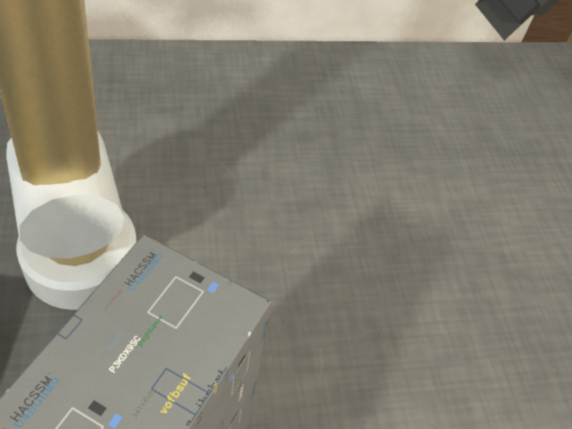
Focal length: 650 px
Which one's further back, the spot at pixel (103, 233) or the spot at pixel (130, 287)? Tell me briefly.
Looks like the spot at pixel (103, 233).
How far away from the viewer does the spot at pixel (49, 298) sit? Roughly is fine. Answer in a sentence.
That's 46 cm.
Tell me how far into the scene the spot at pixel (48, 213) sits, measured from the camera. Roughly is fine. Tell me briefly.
Maybe 39 cm.
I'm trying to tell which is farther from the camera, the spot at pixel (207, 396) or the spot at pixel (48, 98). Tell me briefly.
the spot at pixel (48, 98)
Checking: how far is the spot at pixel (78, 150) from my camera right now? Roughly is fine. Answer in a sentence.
I'd estimate 38 cm.
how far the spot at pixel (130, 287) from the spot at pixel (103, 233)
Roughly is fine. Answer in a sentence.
That's roughly 18 cm.
